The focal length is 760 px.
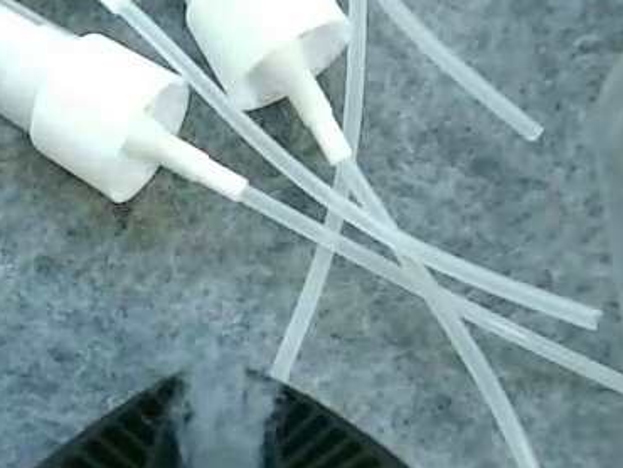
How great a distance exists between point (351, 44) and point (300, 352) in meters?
0.056

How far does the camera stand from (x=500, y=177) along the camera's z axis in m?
0.139

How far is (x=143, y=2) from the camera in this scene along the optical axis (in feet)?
0.459

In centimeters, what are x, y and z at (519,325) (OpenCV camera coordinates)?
(3.6, 1.6, 13.6)

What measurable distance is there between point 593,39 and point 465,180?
3.3cm

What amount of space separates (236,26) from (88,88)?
0.083ft

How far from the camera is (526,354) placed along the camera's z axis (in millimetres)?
136

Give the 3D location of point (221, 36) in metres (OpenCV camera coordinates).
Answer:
(-0.014, -0.032, 0.123)

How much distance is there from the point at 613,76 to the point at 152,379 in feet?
0.319

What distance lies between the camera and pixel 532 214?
0.138m

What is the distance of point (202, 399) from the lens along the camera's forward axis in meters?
0.121

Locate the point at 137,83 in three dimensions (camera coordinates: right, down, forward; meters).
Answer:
(-0.027, -0.024, 0.119)

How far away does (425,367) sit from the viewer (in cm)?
13.5

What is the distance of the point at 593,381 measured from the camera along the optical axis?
0.445 ft

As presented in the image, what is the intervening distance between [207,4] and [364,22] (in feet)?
0.103

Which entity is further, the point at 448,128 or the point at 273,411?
the point at 448,128

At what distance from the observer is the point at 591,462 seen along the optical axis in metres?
0.134

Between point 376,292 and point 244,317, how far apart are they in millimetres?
24

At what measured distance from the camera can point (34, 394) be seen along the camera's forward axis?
131 mm
